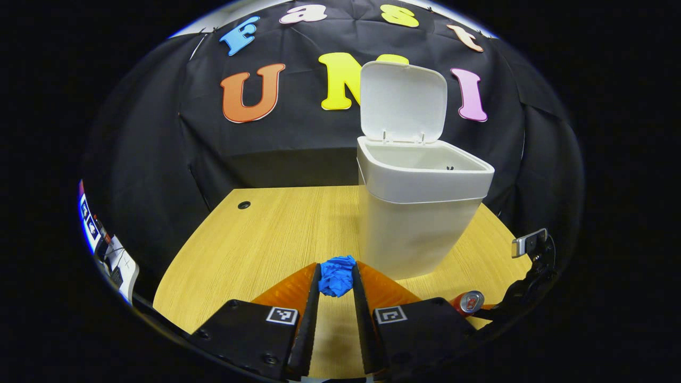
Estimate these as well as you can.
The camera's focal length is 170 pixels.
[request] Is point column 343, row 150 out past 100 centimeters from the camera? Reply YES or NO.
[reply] NO
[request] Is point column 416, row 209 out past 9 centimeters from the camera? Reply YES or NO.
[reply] YES
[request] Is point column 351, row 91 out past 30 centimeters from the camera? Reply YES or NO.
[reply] YES
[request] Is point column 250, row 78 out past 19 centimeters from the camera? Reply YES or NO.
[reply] YES
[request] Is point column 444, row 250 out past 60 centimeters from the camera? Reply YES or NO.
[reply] NO
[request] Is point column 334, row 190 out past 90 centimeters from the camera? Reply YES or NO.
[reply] NO
